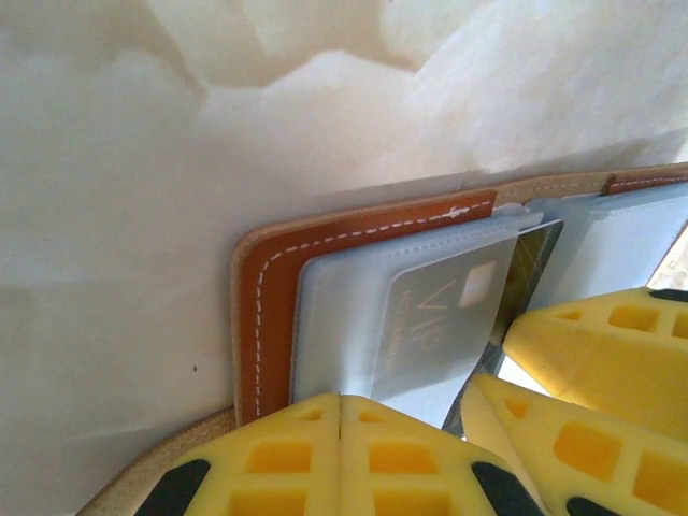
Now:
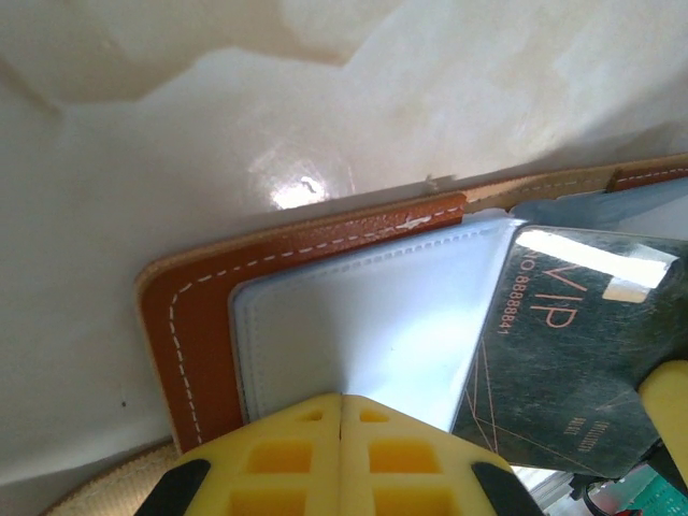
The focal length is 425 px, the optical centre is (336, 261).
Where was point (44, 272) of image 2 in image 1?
[162, 234]
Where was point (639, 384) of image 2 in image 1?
moved
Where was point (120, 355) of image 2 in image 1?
[203, 319]
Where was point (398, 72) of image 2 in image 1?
[453, 81]
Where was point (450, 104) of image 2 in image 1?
[488, 112]
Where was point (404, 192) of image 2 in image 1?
[444, 186]
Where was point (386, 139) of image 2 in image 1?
[437, 137]
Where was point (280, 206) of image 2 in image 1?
[350, 190]
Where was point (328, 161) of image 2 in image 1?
[392, 153]
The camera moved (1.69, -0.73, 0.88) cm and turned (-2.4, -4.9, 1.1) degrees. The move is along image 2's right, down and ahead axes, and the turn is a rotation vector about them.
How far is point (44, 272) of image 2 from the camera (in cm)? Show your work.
Match in image 1: (162, 234)
Lens distortion: small
Corrected for the turn = (162, 234) rotated by (2.4, 4.9, -1.1) degrees = (202, 220)
Shift in x = 202 − 44 = 158 px
Pixels from centre = 202 − 336 = -134 px
Depth = (focal length × move right − pixels from centre × move ahead) ÷ shift = (425 × 1.69 − (-134) × 0.88) ÷ 158 = (718.25 − (-117.92)) ÷ 158 = 836.17 ÷ 158 = 5.3 cm
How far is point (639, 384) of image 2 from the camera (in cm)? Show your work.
Match in image 1: it moved, so can't triangulate
Estimated depth ≈ 10.6 cm
